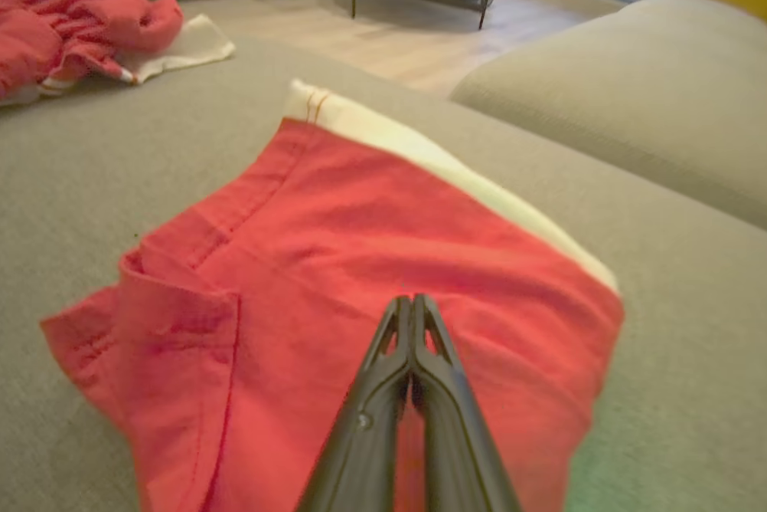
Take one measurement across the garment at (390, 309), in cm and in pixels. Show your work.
Actual size ≈ 17.9 cm
Edges: (66, 309), (622, 309)
Size in the image = 622 - 66 = 556 px
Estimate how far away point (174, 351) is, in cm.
11.4
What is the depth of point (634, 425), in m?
0.143
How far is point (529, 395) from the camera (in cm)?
10.1
